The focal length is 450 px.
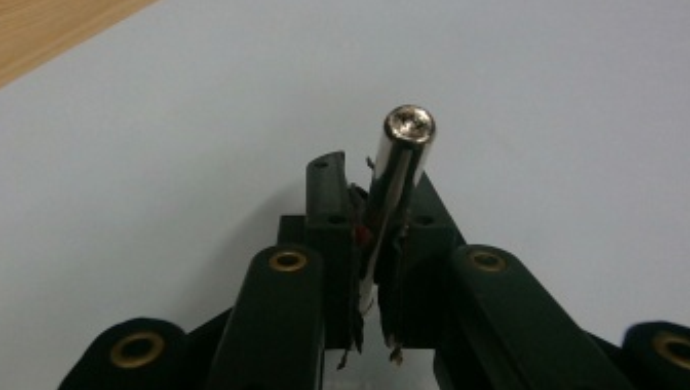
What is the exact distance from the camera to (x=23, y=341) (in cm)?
10.1

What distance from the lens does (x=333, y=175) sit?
3.80 inches

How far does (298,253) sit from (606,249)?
0.091 metres

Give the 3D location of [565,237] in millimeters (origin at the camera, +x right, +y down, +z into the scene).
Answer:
(59, 11, 124)

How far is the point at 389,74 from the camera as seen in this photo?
0.484 ft

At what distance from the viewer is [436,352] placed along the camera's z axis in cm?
8.4

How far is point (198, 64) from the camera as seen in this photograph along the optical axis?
5.69 inches

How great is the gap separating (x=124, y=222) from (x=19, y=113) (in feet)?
0.181

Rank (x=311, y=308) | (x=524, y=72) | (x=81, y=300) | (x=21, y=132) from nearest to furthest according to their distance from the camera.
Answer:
(x=311, y=308), (x=81, y=300), (x=21, y=132), (x=524, y=72)

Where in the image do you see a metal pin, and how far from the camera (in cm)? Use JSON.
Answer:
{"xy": [401, 161], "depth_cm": 6.7}

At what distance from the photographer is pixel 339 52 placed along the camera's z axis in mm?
151

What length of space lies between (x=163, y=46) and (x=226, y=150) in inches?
1.99

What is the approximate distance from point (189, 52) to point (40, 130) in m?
0.053

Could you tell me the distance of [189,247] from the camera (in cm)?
11.5

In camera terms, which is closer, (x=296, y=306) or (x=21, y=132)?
(x=296, y=306)

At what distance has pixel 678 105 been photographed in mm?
150

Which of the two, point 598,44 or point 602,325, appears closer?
point 602,325

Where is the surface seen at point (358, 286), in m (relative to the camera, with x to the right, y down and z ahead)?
(0.002, 0.018, 0.087)

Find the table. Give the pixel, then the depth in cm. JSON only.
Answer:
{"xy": [549, 64], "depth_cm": 15.5}
